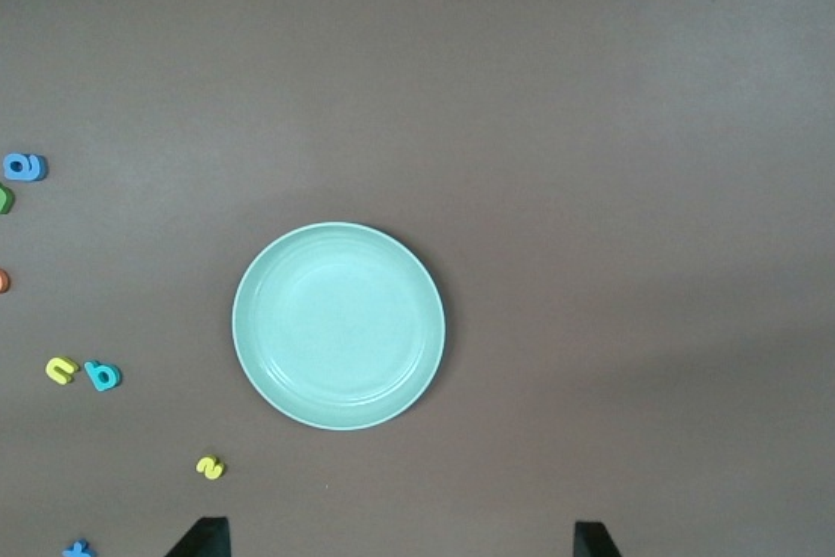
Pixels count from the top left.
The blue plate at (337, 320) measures 19.8 centimetres across.
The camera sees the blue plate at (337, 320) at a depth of 56.4 centimetres.
